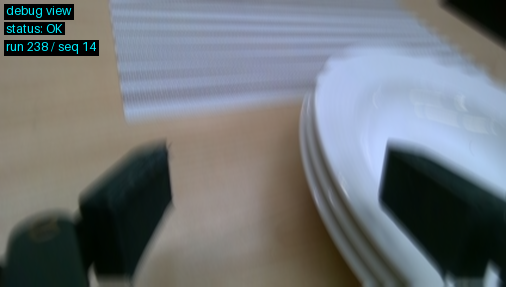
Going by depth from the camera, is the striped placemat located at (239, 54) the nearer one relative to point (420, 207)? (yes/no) No.
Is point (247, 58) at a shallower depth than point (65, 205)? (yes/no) No.
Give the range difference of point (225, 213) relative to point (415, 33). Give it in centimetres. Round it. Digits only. -24
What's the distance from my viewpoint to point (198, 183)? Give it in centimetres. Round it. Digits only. 15
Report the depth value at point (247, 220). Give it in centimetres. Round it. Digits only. 14
